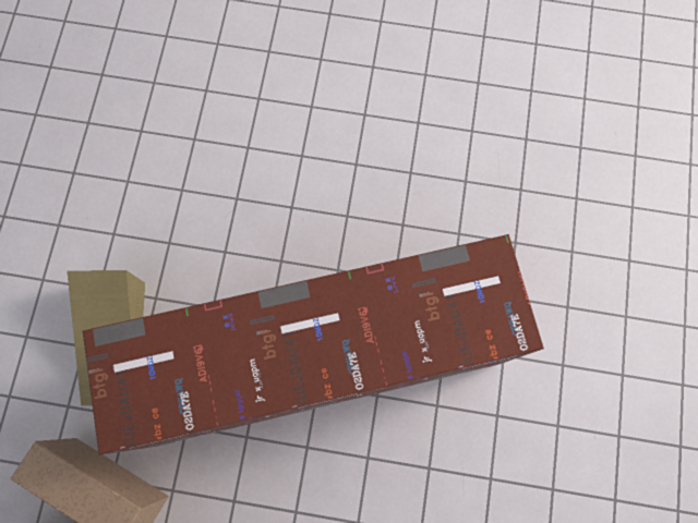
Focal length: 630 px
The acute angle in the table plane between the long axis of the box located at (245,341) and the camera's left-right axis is 13 degrees.
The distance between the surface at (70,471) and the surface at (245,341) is 14 centimetres.
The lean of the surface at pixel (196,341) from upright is 90 degrees.
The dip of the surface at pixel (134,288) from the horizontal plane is 90 degrees.
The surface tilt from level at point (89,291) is 25 degrees.
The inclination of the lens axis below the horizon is 76 degrees.
